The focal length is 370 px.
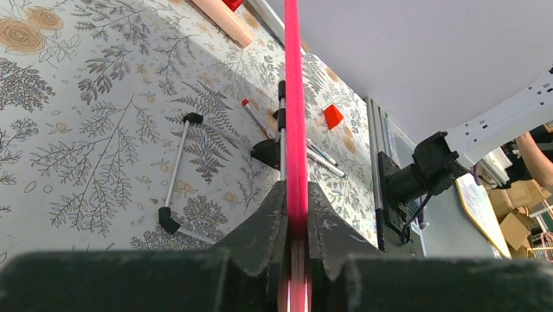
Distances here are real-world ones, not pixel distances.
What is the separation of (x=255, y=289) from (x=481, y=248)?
1.062 metres

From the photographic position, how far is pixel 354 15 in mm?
815

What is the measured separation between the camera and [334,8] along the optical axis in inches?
31.85

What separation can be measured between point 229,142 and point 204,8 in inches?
9.76

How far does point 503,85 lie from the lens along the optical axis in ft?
2.861

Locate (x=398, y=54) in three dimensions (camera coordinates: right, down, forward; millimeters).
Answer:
(292, -242, 862)

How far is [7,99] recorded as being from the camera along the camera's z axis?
1.023 feet

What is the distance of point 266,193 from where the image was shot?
0.470 metres

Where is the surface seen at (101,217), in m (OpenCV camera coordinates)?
(-0.142, 0.050, 0.313)

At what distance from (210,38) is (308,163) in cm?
24.5

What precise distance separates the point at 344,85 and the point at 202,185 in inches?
22.39

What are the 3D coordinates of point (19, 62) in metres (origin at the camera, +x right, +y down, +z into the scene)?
(-0.225, -0.082, 0.337)

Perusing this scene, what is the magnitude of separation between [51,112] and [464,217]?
3.152ft

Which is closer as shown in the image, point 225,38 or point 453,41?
point 225,38

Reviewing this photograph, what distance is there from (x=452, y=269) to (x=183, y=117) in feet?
1.411

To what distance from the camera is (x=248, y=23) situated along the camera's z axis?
69.7 centimetres

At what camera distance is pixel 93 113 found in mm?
360

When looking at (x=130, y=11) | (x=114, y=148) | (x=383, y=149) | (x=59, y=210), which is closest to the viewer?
(x=59, y=210)

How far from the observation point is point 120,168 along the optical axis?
0.350 metres

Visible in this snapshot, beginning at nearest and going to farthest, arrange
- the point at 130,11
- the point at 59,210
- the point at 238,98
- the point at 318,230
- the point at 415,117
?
the point at 318,230
the point at 59,210
the point at 130,11
the point at 238,98
the point at 415,117

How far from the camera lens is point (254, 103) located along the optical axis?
561mm

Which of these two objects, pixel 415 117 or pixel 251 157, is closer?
pixel 251 157

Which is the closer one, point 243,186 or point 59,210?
point 59,210
